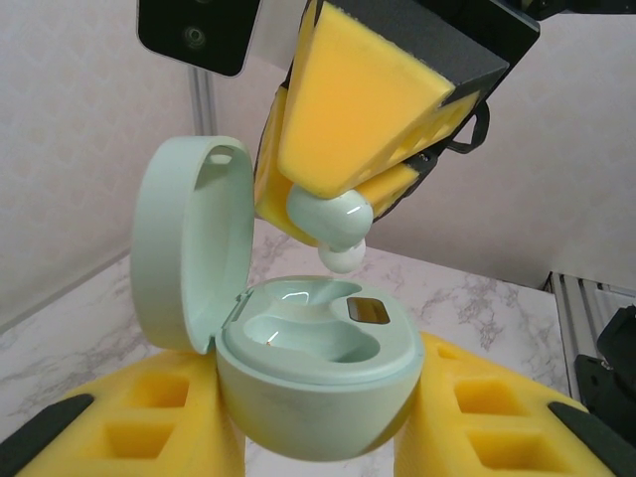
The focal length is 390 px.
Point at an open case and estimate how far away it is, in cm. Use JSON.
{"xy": [313, 379], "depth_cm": 5.7}
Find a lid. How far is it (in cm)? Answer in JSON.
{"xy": [184, 254], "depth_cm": 5.6}
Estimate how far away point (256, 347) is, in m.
0.064
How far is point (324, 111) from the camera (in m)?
0.082
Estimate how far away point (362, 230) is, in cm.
9.0
